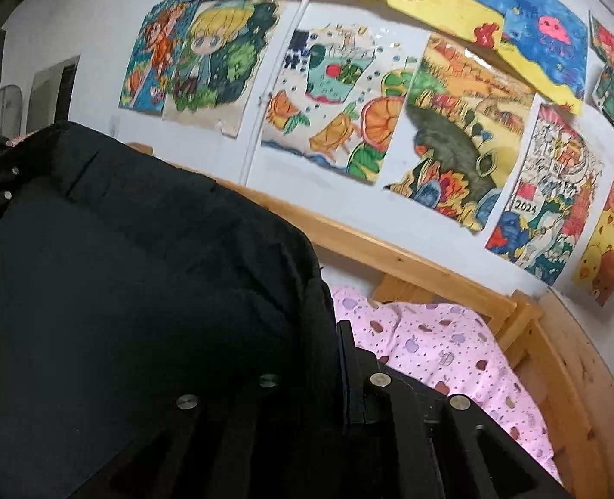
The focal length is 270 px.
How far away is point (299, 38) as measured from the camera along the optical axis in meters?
0.423

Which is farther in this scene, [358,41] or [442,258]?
[442,258]

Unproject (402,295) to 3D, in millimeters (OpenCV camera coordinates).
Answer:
(192, 92, 505)

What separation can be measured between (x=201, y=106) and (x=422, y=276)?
623 millimetres

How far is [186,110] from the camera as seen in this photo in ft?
1.793

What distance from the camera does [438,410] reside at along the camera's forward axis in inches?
2.48

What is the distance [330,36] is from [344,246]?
1.440 feet

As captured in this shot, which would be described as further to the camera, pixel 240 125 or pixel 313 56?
pixel 240 125

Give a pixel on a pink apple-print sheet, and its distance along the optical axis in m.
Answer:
(438, 349), 0.269 m

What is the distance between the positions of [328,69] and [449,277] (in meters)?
0.480

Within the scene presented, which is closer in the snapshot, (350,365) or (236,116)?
(350,365)

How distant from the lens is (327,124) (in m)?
0.484

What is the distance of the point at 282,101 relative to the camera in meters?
0.488

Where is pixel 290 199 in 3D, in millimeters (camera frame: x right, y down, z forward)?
(-35, -107, 565)

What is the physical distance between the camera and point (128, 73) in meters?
0.544

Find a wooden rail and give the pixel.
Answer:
(404, 254)

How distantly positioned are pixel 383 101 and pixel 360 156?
0.123 metres

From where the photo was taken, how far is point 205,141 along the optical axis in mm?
567

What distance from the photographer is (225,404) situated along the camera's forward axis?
6.6 centimetres
